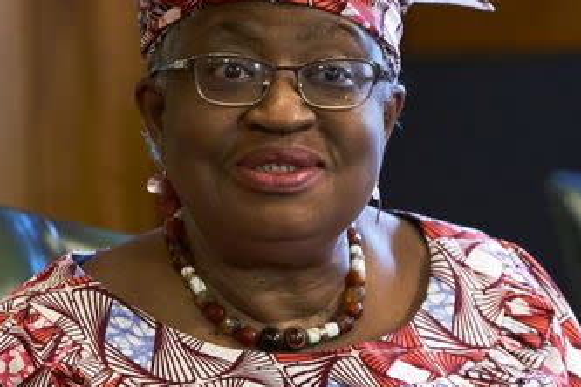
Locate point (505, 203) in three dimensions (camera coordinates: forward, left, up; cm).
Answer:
(632, -37, -2)

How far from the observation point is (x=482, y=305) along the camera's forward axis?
299 centimetres

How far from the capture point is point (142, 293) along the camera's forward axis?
2903 mm

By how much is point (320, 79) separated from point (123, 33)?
10.5 feet

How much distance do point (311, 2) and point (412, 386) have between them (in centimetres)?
30

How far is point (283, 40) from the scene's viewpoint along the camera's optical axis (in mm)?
2779

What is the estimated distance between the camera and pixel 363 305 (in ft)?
9.65

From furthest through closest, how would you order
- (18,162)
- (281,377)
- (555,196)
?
(18,162)
(555,196)
(281,377)

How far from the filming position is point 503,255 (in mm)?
3123

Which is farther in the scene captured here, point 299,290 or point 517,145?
point 517,145

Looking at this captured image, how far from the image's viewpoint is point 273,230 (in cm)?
282

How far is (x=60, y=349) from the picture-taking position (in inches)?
109

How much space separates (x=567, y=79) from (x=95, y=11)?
2.75ft

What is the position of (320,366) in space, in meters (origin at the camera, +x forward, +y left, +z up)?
(2.80, -0.02, -0.13)

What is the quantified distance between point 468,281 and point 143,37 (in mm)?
353

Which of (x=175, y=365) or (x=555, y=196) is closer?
(x=175, y=365)

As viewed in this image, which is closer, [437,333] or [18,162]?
[437,333]

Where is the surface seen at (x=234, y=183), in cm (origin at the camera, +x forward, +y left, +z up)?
(282, 4, 1)

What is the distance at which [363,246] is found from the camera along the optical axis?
3011 millimetres

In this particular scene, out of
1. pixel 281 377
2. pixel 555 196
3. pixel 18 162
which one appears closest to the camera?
pixel 281 377

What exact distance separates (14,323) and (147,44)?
0.25 m

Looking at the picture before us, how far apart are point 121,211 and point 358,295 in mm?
3154

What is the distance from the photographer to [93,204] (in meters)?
6.03
